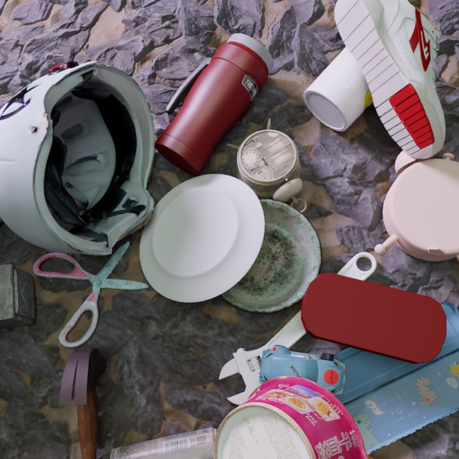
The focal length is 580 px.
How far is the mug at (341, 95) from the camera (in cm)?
82.7
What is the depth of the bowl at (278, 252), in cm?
79.5
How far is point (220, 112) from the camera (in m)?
0.81
